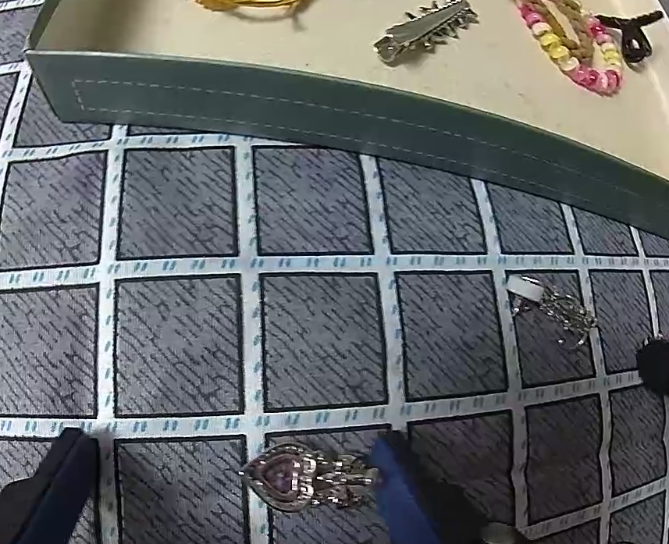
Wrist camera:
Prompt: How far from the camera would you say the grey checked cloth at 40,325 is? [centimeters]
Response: 9.8 centimeters.

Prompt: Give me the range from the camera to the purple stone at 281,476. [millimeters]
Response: 99 millimeters.

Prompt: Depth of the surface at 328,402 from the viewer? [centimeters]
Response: 10.7 centimeters.

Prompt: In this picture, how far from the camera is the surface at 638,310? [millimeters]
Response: 138 millimeters.

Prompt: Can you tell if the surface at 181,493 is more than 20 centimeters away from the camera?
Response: No.

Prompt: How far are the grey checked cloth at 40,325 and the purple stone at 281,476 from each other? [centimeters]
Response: 6.7 centimeters.

